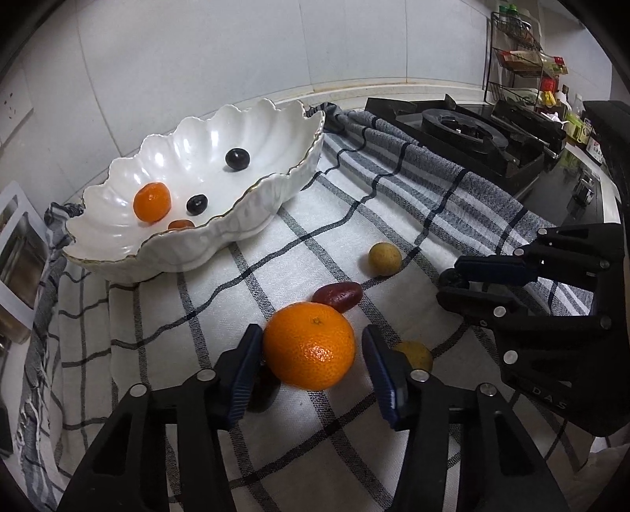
From the lens, the large orange near (309, 345) is about 10.0 cm away.
Looking at pixel (272, 405) and the red oval fruit near (338, 296), what sits nearer the lens is pixel (272, 405).
Comparing the white scalloped bowl near (189, 252) with pixel (323, 272), the nearer to the camera is the white scalloped bowl near (189, 252).
Going straight from the red oval fruit near (338, 296) to the large orange near (309, 345) covers 4.8 cm.
Seen from the camera, pixel (169, 370) lies at a depth of 13.1 cm.
